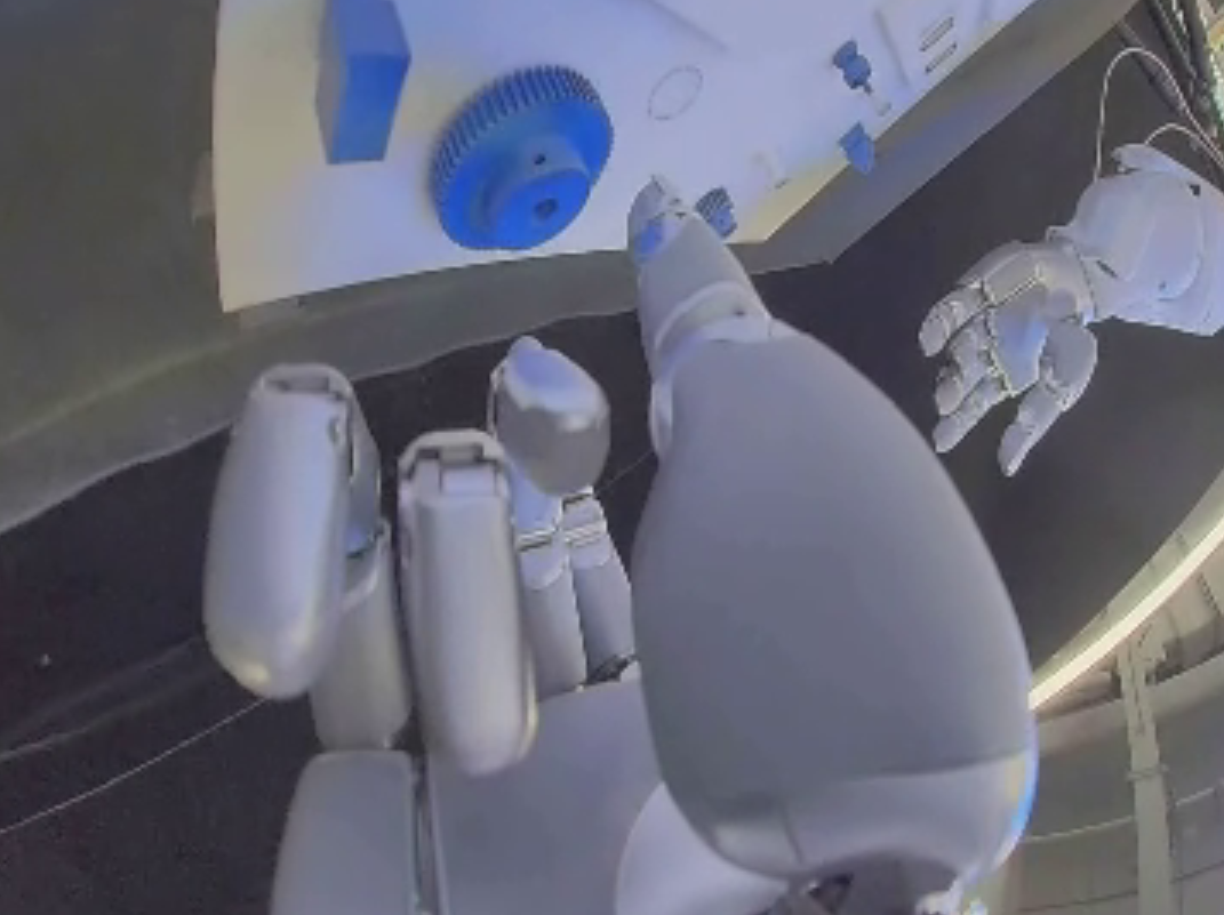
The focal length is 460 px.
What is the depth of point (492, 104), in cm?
11.3
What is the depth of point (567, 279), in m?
0.259
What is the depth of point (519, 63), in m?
0.113
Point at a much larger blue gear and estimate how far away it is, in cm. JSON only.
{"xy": [526, 155], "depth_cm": 12.2}
